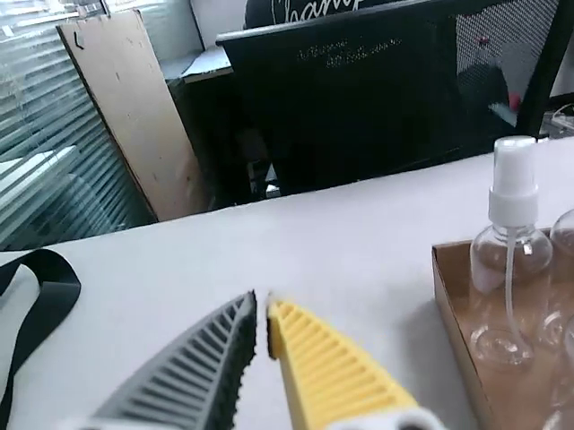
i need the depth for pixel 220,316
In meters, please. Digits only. 0.113
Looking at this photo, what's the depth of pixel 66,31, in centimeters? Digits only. 93.4
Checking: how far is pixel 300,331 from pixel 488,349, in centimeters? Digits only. 27.5
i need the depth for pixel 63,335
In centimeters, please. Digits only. 47.3
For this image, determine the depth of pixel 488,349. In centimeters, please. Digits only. 32.2
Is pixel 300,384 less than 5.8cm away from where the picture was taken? nope
